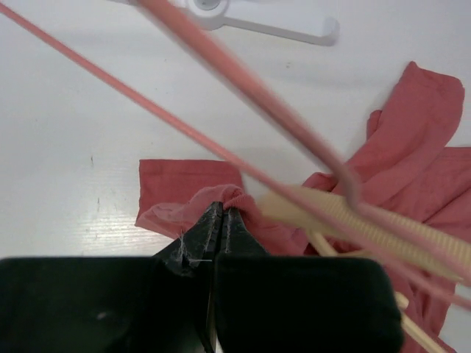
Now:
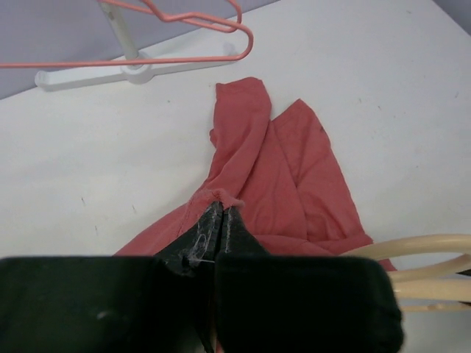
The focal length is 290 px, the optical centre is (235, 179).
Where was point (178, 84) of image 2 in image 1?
[250, 48]
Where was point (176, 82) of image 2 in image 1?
[248, 45]
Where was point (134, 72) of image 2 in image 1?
[201, 13]
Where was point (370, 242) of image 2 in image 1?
hidden
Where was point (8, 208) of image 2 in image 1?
[3, 136]
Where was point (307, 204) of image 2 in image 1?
hidden
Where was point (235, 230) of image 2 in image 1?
on the gripper
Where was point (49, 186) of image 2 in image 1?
[57, 127]
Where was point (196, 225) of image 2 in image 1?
on the gripper
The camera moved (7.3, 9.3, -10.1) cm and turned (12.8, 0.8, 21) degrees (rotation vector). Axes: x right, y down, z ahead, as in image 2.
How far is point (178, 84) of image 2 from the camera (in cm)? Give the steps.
In image 1: (250, 48)
Lens distortion: small
Without the rotation = (250, 48) rotated by (-12.8, -0.8, -21) degrees = (212, 122)
Parallax in y = 122 - 84 = 38 px
Pixels from centre = 122 - 179 = -57 px
Depth = (focal length * move down - pixels from centre * move ahead) / parallax = (290 * 9.3 - (-57) * (-10.1)) / 38 = (2697 - 575.7) / 38 = 2121.3 / 38 = 55.8 cm
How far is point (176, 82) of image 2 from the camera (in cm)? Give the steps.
In image 1: (248, 45)
Lens distortion: small
Without the rotation = (248, 45) rotated by (-12.8, -0.8, -21) degrees = (209, 121)
Parallax in y = 121 - 82 = 39 px
Pixels from centre = 121 - 179 = -58 px
Depth = (focal length * move down - pixels from centre * move ahead) / parallax = (290 * 9.3 - (-58) * (-10.1)) / 39 = (2697 - 585.8) / 39 = 2111.2 / 39 = 54.1 cm
